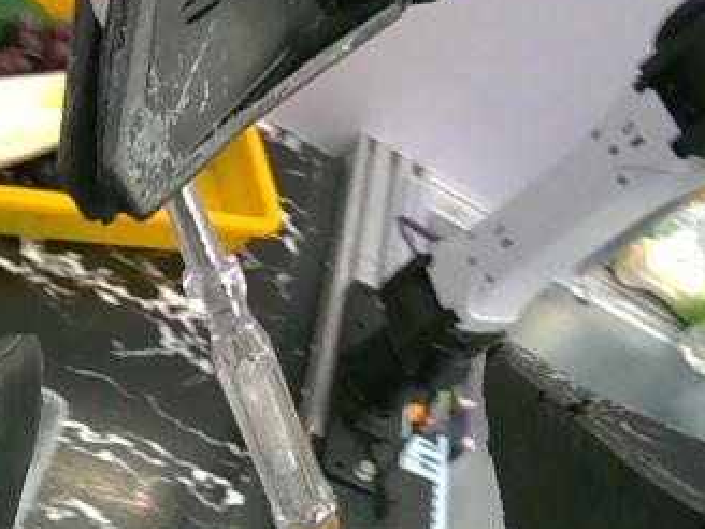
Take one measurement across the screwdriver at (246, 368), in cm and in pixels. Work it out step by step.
True size: about 1.3 cm
Endpoints: (219, 380), (277, 356)
Size in pixels = sqrt((277 - 219)^2 + (380 - 356)^2) = 63 px
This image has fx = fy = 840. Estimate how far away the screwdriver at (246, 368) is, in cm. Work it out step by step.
Distance = focal length * true size / size in pixels = 840 * 1.3 / 63 = 17.3 cm
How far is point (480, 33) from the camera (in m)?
0.818
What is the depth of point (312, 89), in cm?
89.5
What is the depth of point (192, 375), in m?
0.633
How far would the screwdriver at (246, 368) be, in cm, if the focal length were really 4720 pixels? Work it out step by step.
Distance = focal length * true size / size in pixels = 4720 * 1.3 / 63 = 97.4 cm
